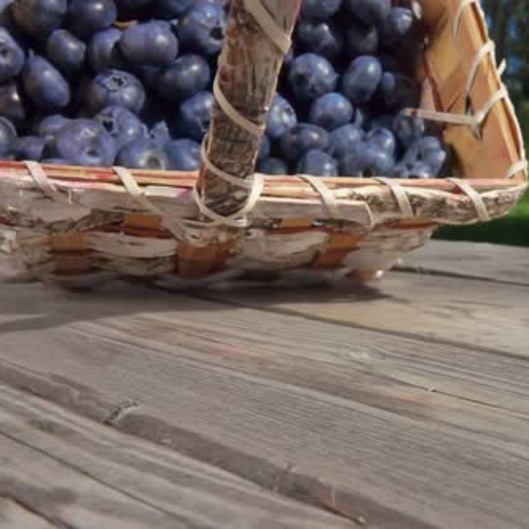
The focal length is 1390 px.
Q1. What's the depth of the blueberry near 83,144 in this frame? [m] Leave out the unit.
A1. 0.330

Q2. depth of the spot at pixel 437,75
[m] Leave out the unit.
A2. 0.375

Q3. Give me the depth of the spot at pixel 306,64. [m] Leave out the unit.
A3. 0.361

